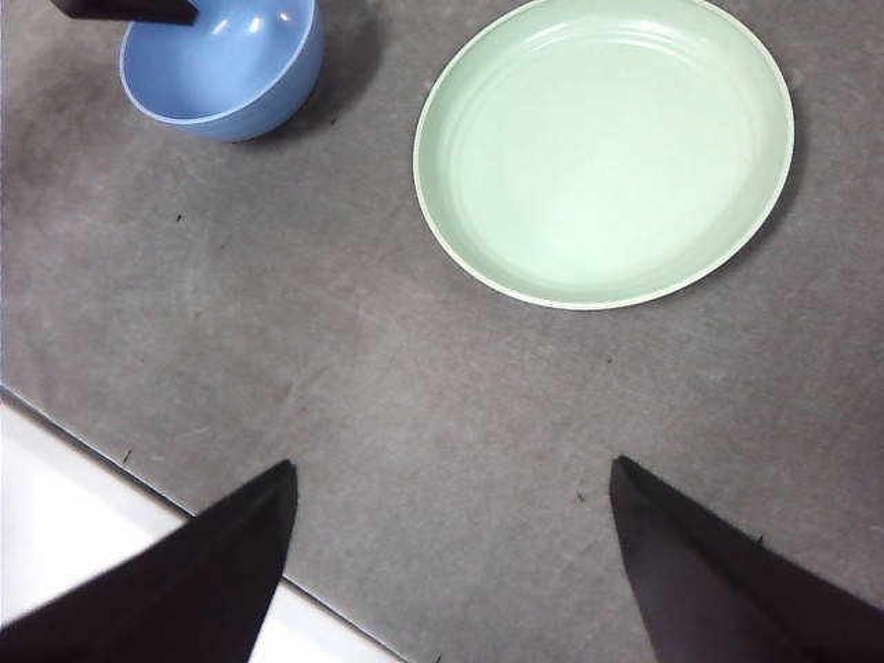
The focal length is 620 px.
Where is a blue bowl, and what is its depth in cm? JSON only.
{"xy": [225, 76], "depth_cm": 43.8}
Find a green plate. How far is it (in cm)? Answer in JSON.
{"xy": [602, 144], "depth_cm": 36.2}
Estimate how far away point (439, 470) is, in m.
0.330
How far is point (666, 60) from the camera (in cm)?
36.6
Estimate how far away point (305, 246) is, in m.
0.392
